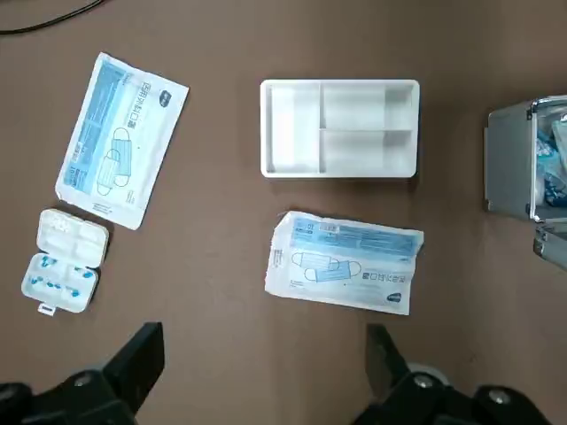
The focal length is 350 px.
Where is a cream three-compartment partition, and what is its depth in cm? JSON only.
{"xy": [293, 127], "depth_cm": 54.6}
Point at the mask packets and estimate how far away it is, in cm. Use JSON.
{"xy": [345, 262], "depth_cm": 55.9}
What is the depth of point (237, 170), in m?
0.556
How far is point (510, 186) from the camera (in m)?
0.479
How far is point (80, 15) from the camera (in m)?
0.528
